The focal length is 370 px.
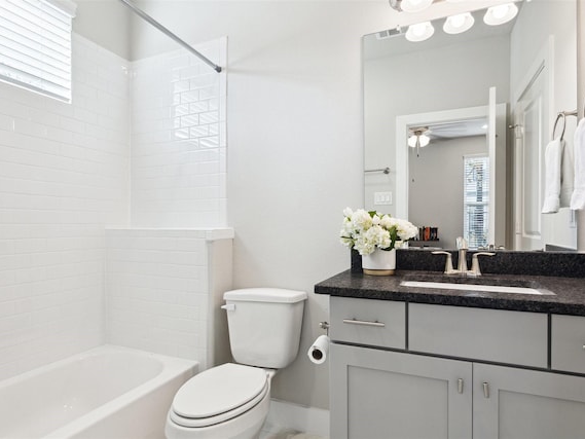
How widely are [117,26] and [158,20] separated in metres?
0.28

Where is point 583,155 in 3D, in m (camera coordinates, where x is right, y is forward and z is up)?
(1.03, 1.29, 0.23)

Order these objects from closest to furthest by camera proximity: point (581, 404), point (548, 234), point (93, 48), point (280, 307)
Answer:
point (581, 404), point (548, 234), point (280, 307), point (93, 48)

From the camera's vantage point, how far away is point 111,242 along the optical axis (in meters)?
2.37

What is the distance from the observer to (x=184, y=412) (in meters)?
1.41

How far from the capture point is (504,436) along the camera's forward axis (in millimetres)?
1110

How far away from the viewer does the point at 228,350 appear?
2216 millimetres

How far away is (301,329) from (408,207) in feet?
2.93

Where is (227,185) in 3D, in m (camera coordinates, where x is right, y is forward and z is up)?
(-0.40, 2.26, 0.21)

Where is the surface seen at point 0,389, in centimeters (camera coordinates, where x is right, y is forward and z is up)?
(-139, 175, -81)

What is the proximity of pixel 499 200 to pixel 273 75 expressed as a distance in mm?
1385

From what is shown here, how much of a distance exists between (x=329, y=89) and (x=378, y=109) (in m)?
0.30

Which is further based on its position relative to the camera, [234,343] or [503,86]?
[234,343]

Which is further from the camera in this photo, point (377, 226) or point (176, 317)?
point (176, 317)

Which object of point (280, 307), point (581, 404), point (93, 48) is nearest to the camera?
point (581, 404)

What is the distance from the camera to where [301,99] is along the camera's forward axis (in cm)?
207

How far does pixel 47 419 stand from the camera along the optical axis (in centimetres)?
188

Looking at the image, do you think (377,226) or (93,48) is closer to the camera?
(377,226)

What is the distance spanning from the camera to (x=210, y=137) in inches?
91.3

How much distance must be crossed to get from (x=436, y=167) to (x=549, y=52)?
2.16 feet

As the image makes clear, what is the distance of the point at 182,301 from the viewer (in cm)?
212

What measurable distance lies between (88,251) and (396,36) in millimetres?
2167

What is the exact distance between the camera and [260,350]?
196 centimetres
